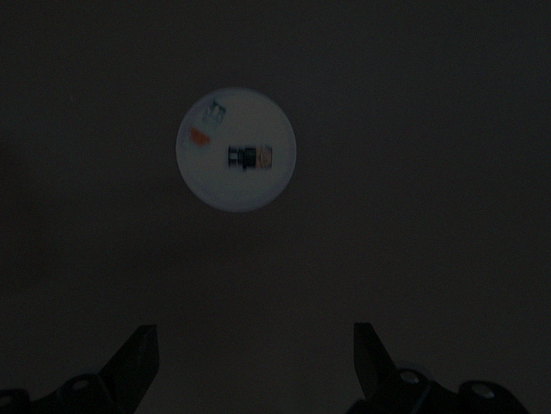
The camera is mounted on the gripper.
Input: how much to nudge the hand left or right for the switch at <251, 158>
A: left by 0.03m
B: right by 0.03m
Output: A
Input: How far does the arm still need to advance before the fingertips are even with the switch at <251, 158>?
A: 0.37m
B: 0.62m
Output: A
